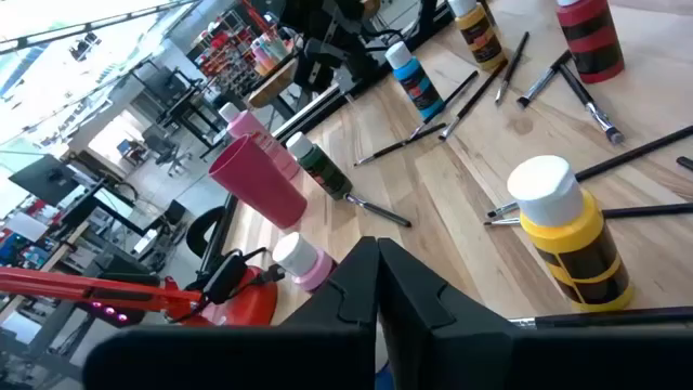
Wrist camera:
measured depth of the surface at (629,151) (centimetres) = 24.4
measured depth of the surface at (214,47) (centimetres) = 538.2
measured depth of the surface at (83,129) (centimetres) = 460.2
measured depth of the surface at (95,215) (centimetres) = 364.7
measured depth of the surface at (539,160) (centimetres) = 16.2
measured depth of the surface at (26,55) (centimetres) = 425.3
